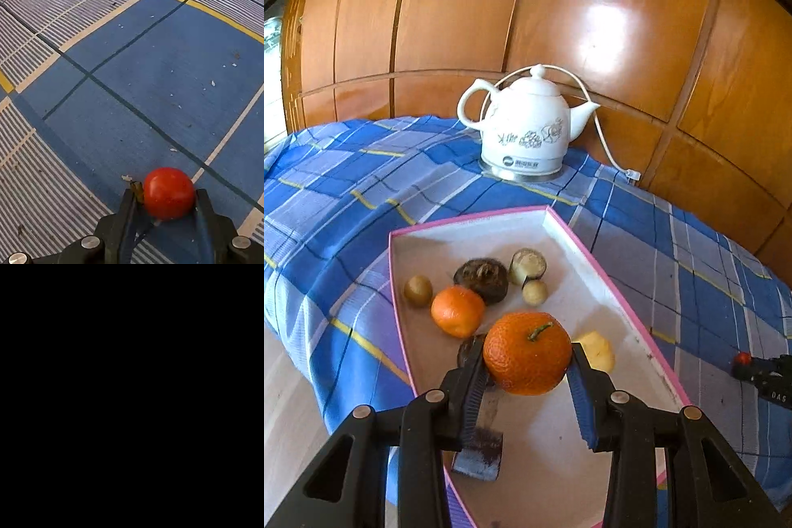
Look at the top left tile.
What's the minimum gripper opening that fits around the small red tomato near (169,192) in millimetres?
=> approximately 25 millimeters
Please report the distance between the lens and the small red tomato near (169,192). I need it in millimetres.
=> approximately 109 millimeters
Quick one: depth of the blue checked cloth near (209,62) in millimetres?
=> approximately 162 millimeters
